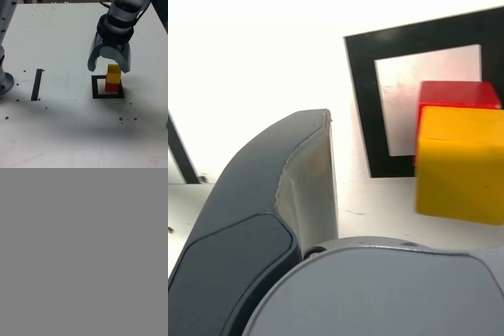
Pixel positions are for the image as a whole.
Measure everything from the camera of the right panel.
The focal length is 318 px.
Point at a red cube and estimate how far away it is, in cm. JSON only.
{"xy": [458, 95], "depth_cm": 17.2}
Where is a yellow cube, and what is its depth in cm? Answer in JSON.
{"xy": [467, 161], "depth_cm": 13.1}
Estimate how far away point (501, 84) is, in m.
0.187
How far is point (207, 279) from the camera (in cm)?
6.4
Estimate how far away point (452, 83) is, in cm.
19.2
